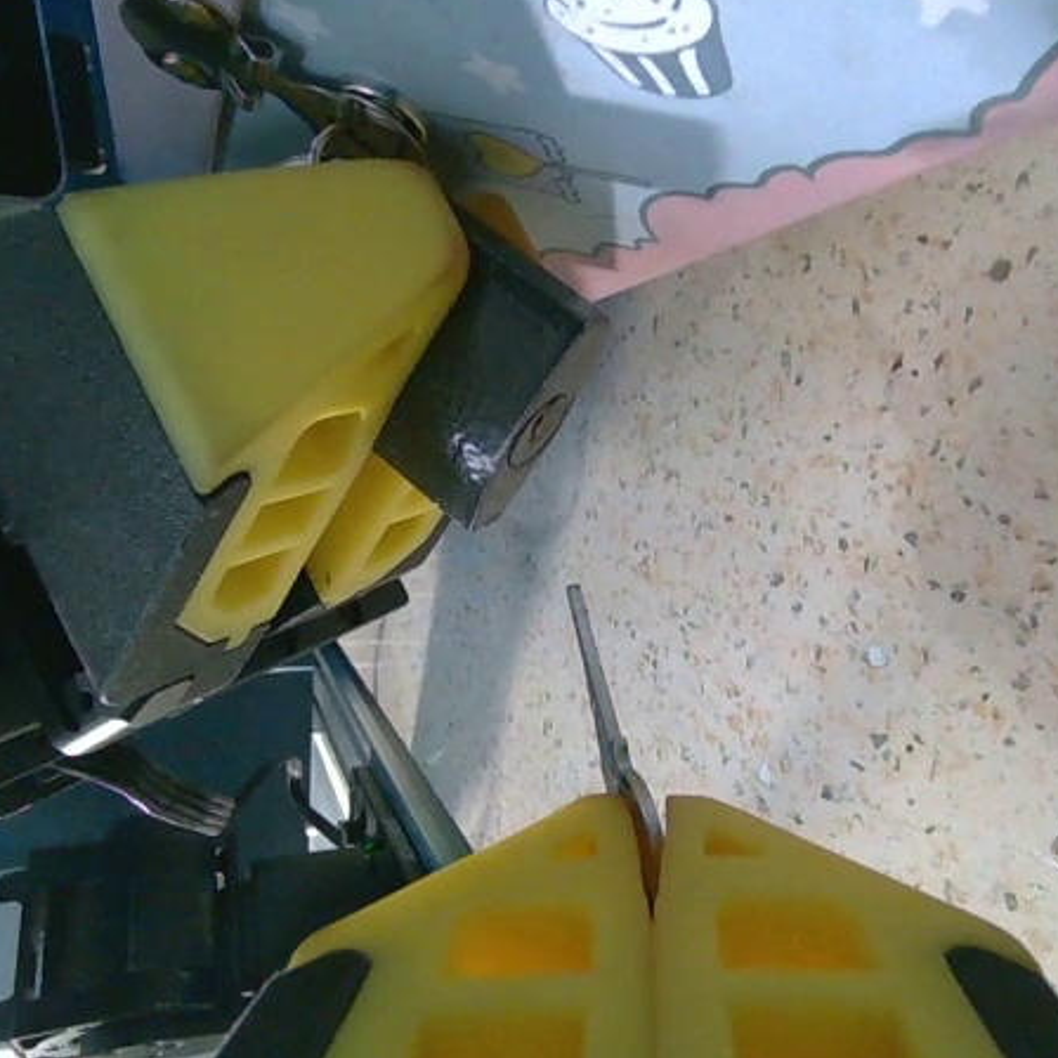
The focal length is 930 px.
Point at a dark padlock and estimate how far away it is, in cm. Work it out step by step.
Pixel: (492, 419)
Edge pixels: (447, 513), (533, 265)
Size in the image = √((533 - 447)² + (513 - 265)²) = 262 px
Physical size ≈ 3.1 cm
Distance from the camera = focal length × physical size / size in the image = 930 × 3.1 / 262 = 11.0 cm
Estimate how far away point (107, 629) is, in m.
0.101
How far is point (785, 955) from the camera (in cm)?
7.3
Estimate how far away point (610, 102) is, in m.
0.091
